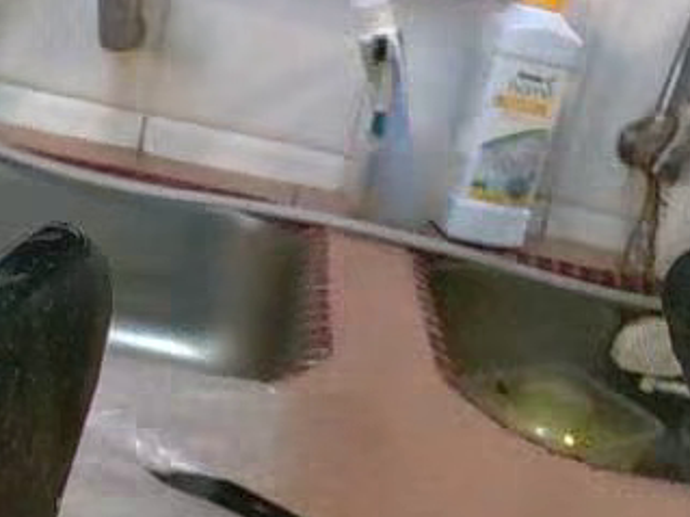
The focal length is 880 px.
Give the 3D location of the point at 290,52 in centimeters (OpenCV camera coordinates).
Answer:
(-4.8, -18.3, 76.1)

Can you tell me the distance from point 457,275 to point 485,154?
10.1 cm

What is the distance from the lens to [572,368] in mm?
746

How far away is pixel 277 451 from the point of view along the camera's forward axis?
0.369 m

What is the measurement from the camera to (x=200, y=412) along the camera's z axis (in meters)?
0.373

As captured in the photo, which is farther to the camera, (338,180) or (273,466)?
(338,180)

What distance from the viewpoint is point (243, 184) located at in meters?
0.752

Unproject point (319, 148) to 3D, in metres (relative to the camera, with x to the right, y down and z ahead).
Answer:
(-0.024, -0.101, 0.788)

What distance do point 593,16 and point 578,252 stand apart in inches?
8.14

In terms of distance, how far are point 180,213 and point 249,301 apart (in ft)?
0.302

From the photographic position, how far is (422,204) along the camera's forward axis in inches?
27.84

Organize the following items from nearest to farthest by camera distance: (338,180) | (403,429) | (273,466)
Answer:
(273,466), (403,429), (338,180)

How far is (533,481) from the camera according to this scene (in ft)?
1.349

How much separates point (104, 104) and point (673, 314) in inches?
28.58

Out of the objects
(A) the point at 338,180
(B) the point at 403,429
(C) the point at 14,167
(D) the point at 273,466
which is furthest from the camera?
(A) the point at 338,180

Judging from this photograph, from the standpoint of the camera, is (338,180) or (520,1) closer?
(520,1)

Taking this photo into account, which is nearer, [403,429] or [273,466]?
[273,466]

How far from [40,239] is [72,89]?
0.723m

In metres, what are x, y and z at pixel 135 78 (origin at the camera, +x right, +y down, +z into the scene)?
(-0.188, -0.161, 0.764)

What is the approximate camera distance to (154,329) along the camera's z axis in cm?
73.9

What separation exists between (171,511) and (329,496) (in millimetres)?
76

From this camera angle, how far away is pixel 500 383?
0.732m

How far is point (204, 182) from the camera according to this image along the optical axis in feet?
2.410
